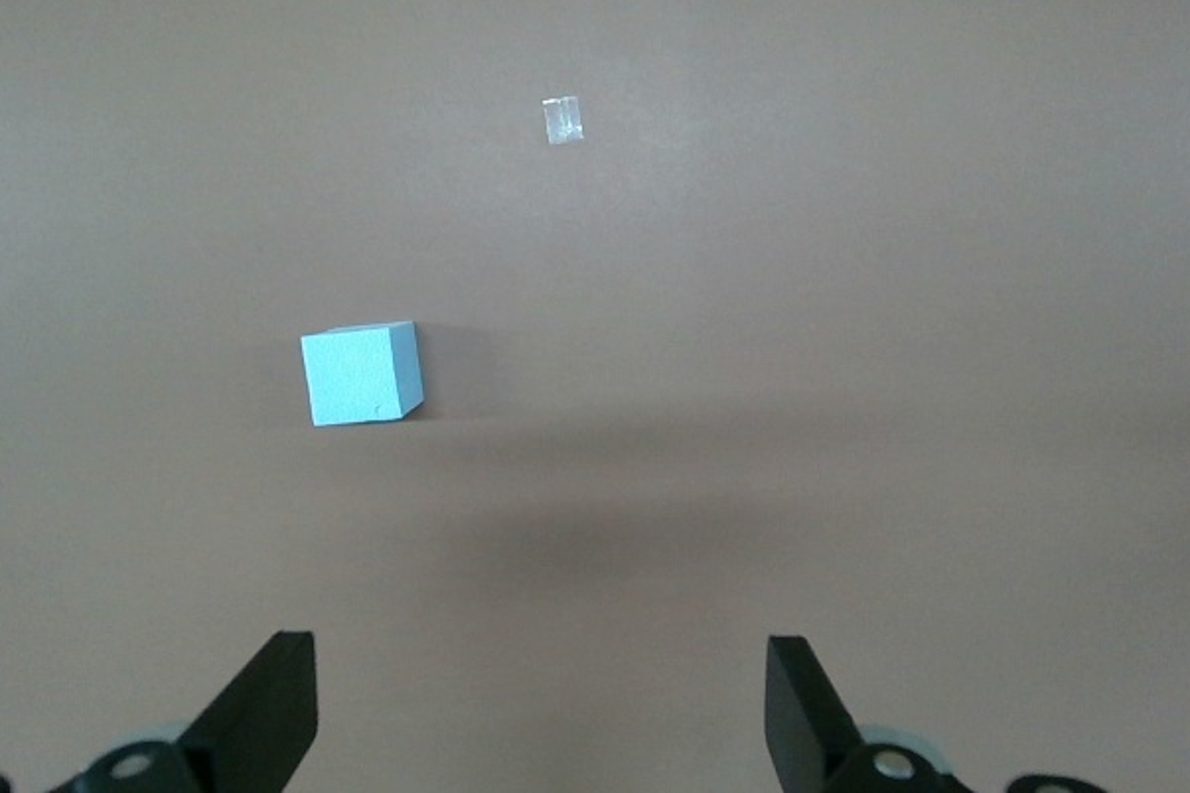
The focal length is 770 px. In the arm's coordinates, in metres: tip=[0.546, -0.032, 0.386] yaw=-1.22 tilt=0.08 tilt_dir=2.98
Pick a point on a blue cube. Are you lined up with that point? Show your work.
Blue cube: pixel (364, 371)
Where the gripper would land: (600, 361)
Error right in the picture: about -0.152 m
Error up in the picture: about 0.003 m
Picture right, in the arm's axes = (cos(yaw), sin(yaw)) = (cos(-1.22), sin(-1.22)) = (0.344, -0.939)
Picture up, in the arm's axes = (-sin(yaw), cos(yaw)) = (0.939, 0.344)
Move = error right * picture right + error up * picture up = -0.152 * (0.344, -0.939) + 0.003 * (0.939, 0.344) = (-0.049, 0.144) m
Goal = tip + move = (0.546, -0.032) + (-0.049, 0.144) = (0.497, 0.112) m
Length of the move = sqrt((-0.049)^2 + 0.144^2) = 0.152 m
Lined up (within 0.02 m)? 0.152 >= 0.02, so no
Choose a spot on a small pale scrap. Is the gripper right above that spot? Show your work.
Small pale scrap: pixel (563, 117)
Where the gripper would land: (600, 361)
Error right in the picture: about -0.023 m
Error up in the picture: about 0.170 m
Picture right, in the arm's axes = (cos(yaw), sin(yaw)) = (cos(-1.22), sin(-1.22)) = (0.344, -0.939)
Picture up, in the arm's axes = (-sin(yaw), cos(yaw)) = (0.939, 0.344)
Move = error right * picture right + error up * picture up = -0.023 * (0.344, -0.939) + 0.170 * (0.939, 0.344) = (0.152, 0.080) m
Goal = tip + move = (0.546, -0.032) + (0.152, 0.080) = (0.698, 0.048) m
Length of the move = sqrt(0.152^2 + 0.080^2) = 0.172 m
Lined up (within 0.02 m)? 0.172 >= 0.02, so no
